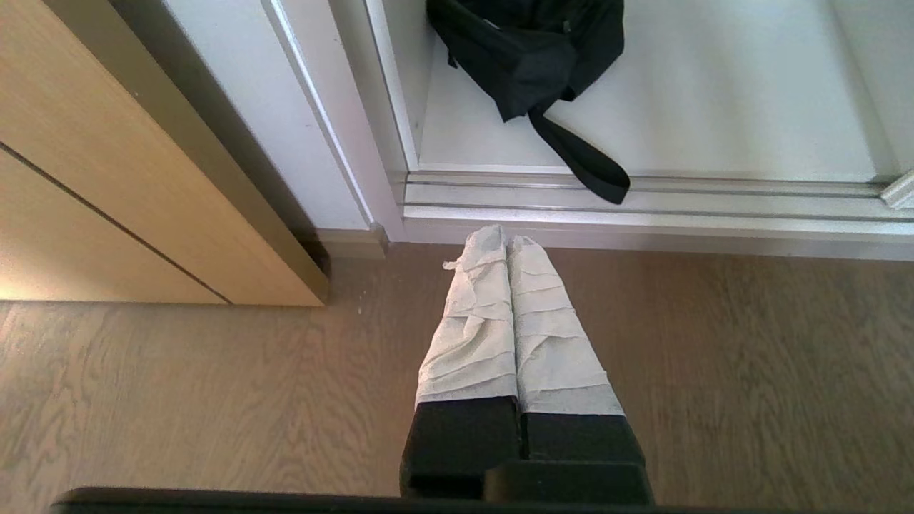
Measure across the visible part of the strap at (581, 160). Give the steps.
Physical size ≈ 18.9 cm
Opposite edges: (532, 126), (626, 192)
Size in the image = sqrt((626 - 532)^2 + (192 - 126)^2) = 115 px
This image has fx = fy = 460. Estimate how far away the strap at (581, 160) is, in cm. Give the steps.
Distance from the camera = focal length * physical size / size in the image = 460 * 18.9 / 115 = 75.6 cm
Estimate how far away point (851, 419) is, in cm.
65.3
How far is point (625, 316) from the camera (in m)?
0.733
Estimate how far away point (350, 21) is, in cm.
47.0
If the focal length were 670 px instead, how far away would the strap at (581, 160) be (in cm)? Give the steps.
Distance from the camera = focal length * physical size / size in the image = 670 * 18.9 / 115 = 110.1 cm
